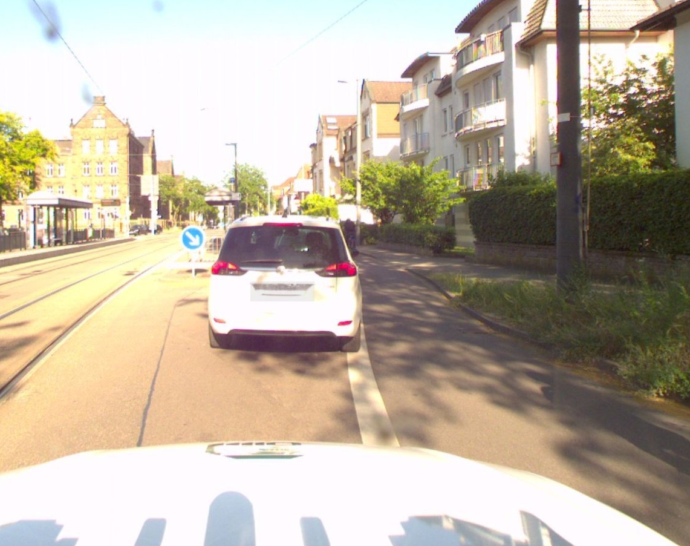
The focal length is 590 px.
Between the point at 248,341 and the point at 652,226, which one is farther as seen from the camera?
the point at 652,226

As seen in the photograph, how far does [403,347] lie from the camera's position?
25.1 feet

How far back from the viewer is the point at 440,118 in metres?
35.1

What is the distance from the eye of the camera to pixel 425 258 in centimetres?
2354

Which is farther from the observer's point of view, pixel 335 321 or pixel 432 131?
pixel 432 131

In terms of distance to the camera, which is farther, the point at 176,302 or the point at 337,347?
the point at 176,302

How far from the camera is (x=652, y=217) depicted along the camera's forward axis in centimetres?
1218

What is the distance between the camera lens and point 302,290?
665 cm

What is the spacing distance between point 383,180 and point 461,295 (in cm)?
2022

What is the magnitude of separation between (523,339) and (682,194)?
525 cm

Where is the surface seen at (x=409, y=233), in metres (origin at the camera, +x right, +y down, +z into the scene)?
(2.62, -1.76, 26.54)

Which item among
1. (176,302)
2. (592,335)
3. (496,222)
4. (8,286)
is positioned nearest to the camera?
(592,335)

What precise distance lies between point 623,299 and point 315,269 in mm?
4007

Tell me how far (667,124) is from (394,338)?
15.6 meters

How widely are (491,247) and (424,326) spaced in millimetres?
10653

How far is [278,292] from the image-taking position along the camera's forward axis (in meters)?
6.50

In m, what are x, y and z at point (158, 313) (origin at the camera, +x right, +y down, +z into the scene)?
(-3.19, 0.68, 9.67)

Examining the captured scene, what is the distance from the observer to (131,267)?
64.8ft

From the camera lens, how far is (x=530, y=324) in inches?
329

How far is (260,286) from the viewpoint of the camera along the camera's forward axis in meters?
6.62

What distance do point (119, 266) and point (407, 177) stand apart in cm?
1473

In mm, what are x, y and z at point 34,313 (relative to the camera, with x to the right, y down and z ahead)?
(-5499, 722, 9701)

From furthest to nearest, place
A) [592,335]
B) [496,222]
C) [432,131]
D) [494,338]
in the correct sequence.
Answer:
[432,131]
[496,222]
[494,338]
[592,335]
